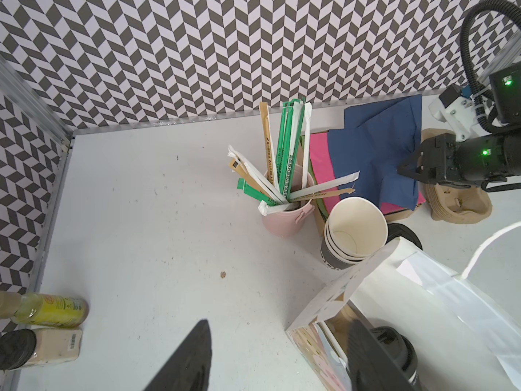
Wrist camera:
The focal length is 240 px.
| the pink mug seen at [285, 218] left-right offset | right: 0.03 m |
| gripper advance to level with the pink mug seen at [285, 218] | 0.30 m |
| the nested lidless cups seen at [356, 233] from gripper fingertips | 0.36 m |
